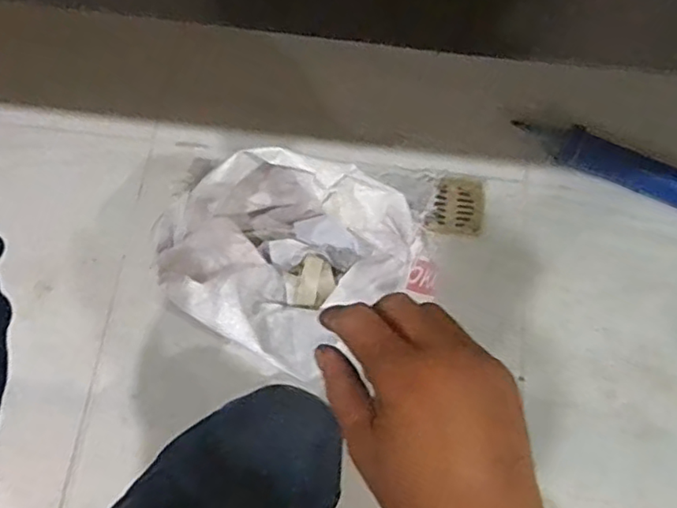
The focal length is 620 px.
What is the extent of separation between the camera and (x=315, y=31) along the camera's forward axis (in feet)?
1.11

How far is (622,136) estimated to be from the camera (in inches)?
37.28

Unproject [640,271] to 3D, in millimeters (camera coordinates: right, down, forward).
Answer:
(456, 27, 938)

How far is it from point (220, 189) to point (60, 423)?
434 millimetres

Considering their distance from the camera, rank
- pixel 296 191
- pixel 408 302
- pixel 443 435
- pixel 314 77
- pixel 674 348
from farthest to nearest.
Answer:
pixel 314 77
pixel 674 348
pixel 296 191
pixel 408 302
pixel 443 435

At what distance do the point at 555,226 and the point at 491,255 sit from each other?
0.12 metres

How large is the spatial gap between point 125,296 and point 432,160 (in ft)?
1.70

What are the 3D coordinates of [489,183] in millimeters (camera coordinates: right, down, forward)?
(236, -111, 967)

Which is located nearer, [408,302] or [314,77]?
[408,302]

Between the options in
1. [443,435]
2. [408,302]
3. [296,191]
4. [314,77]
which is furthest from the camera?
[314,77]

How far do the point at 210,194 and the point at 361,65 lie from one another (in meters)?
0.42

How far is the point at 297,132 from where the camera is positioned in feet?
3.41

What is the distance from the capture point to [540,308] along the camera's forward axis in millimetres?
918

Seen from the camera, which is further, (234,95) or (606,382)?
(234,95)

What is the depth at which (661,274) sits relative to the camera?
930mm

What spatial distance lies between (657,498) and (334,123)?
28.08 inches

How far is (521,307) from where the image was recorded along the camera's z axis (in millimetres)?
914

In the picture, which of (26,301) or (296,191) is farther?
(26,301)

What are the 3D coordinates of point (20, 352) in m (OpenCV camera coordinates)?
(-0.460, 0.142, 0.884)

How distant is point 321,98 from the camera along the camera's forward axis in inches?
39.91

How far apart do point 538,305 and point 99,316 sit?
2.128 feet

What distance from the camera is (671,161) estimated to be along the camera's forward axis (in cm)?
98.3

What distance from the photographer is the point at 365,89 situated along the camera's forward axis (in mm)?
993
